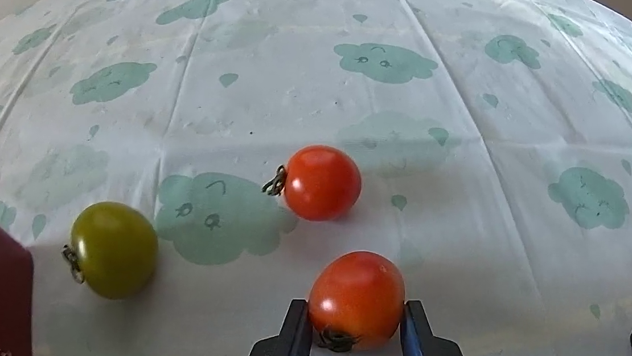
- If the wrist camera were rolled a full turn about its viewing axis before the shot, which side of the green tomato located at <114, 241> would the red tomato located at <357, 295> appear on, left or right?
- right
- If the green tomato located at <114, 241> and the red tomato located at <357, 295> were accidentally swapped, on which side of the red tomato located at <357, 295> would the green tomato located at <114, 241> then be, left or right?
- right
